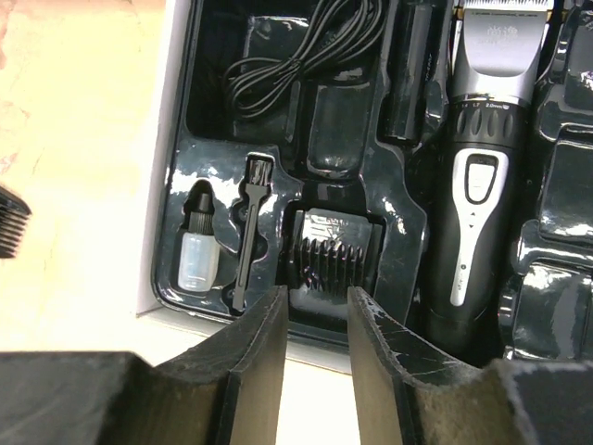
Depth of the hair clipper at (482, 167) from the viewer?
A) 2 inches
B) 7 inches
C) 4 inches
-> B
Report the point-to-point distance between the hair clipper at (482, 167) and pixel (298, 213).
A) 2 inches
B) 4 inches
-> B
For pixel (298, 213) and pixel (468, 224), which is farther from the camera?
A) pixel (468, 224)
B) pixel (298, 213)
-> B
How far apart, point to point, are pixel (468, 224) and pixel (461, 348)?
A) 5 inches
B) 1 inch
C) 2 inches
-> C
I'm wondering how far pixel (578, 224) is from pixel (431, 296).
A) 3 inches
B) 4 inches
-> A
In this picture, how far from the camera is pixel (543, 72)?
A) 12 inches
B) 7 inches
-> B
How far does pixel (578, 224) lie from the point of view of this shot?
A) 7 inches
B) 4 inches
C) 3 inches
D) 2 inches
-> A
